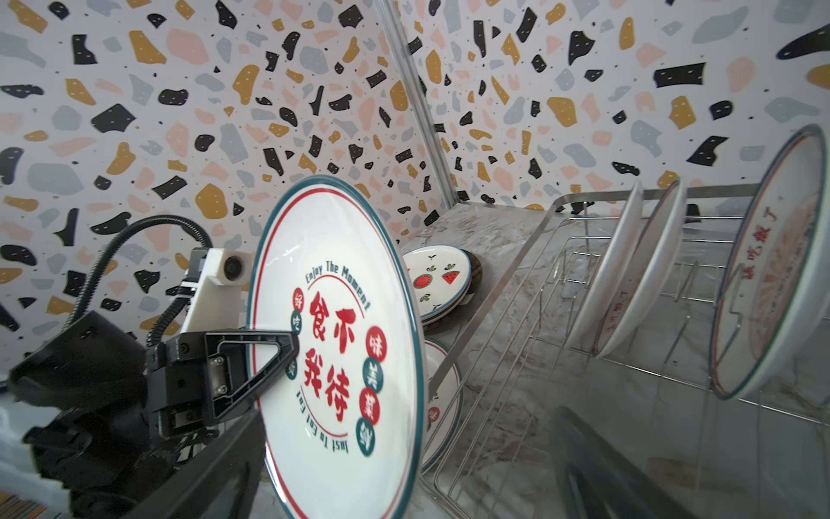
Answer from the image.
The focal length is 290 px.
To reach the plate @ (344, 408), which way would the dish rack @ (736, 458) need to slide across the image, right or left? Left.
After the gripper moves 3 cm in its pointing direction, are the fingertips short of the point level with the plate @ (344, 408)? Yep.
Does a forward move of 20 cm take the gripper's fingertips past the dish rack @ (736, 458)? Yep.
